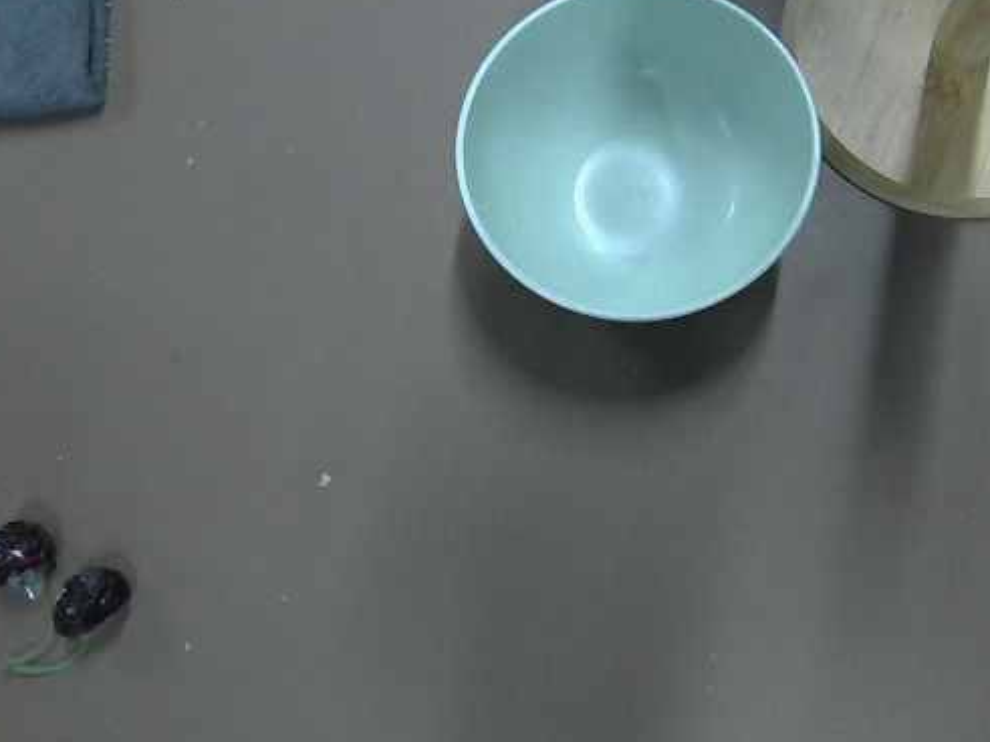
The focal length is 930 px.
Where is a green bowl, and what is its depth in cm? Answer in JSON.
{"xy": [640, 148], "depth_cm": 39.1}
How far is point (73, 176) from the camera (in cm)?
41.7
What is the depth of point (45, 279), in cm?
40.7
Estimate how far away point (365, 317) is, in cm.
39.4
